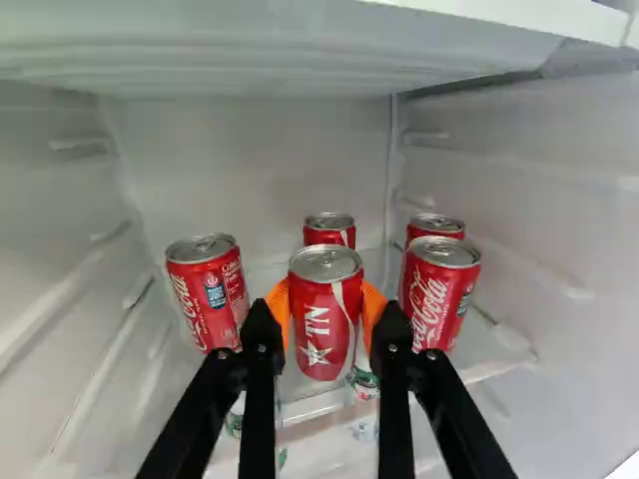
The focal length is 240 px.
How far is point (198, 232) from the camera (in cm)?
34.0
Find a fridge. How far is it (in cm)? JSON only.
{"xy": [163, 122], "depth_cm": 28.1}
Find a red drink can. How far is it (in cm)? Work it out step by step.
Position in the image: (422, 224)
Opposite edges: (406, 232), (462, 222)
Span in the image = sqrt((462 - 406)**2 + (232 - 222)**2) = 57 px
Physical span ~ 5.8 cm
Distance from the camera = focal length * physical span / span in the image = 240 * 5.8 / 57 = 24.4 cm
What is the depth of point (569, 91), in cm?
16.5
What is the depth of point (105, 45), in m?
0.09
